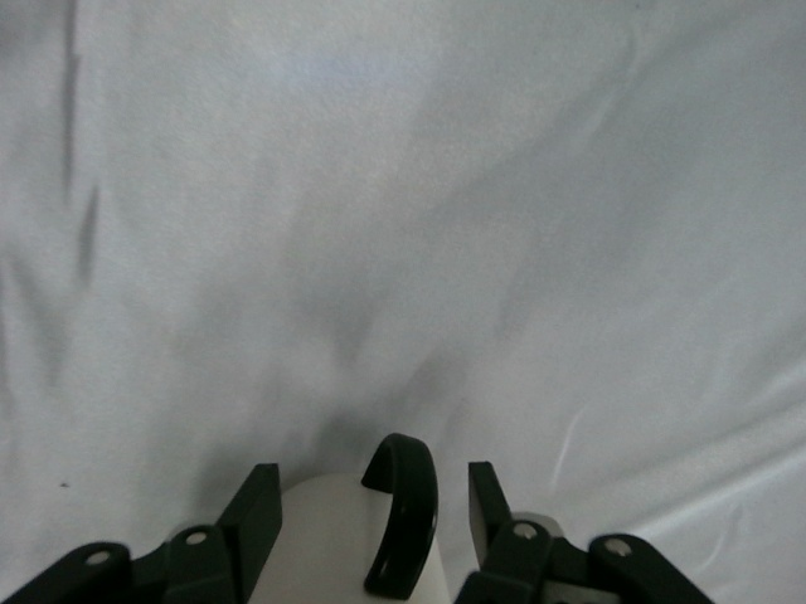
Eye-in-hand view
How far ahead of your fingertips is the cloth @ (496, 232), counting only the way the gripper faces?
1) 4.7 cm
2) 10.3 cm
1
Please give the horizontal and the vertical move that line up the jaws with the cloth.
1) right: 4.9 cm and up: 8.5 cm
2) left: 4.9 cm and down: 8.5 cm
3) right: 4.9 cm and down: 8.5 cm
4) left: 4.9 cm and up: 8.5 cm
1
